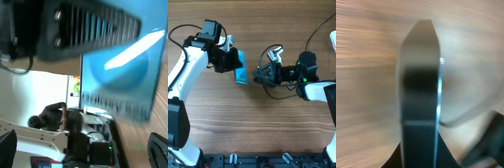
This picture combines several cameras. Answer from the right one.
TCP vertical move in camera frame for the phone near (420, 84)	up
